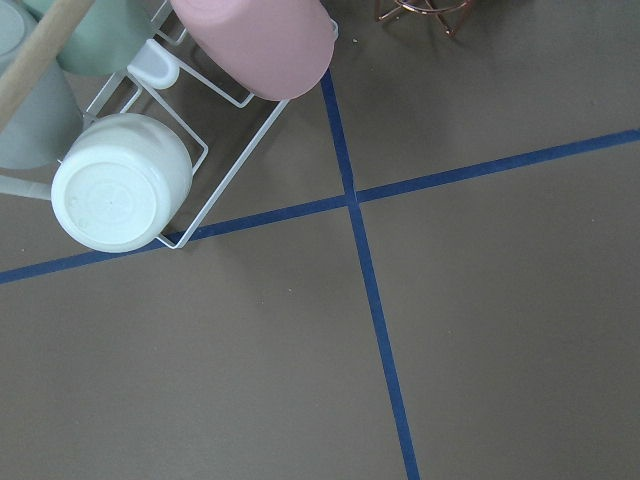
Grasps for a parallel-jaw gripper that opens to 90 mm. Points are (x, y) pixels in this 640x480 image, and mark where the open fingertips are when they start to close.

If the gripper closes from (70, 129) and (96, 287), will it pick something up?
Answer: No

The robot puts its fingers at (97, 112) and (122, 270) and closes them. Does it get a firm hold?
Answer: Yes

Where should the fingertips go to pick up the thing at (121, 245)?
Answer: [[59, 143], [202, 206]]

